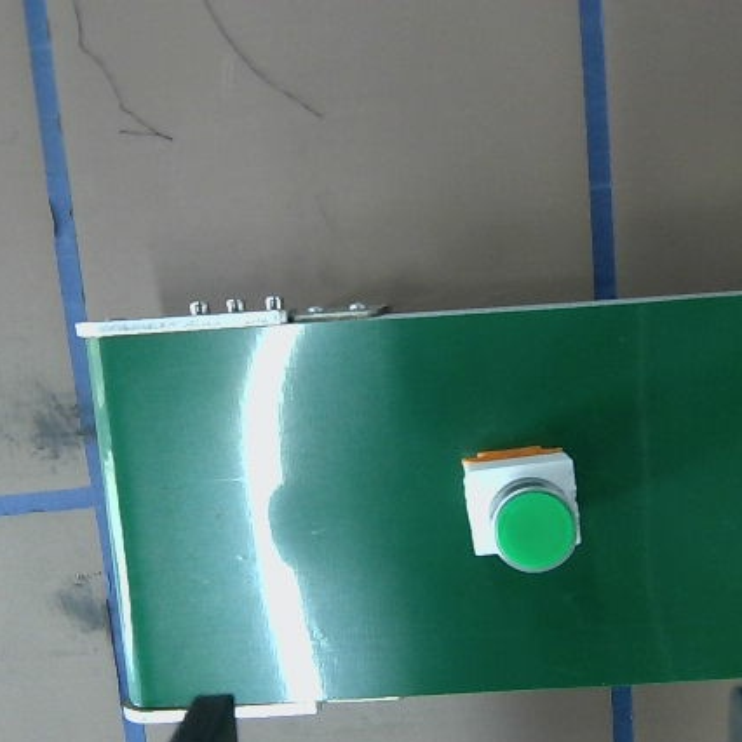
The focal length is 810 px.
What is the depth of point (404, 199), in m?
0.36
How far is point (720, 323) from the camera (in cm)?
30.0
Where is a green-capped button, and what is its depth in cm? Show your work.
Location: (535, 523)
Edge pixels: (496, 538), (575, 523)
Apparent size = √((575 − 496)² + (538 − 523)²) = 80 px
Actual size ≈ 2.6 cm
Distance = focal length × actual size ÷ apparent size = 810 × 2.6 ÷ 80 = 26.3 cm
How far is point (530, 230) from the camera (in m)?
0.36
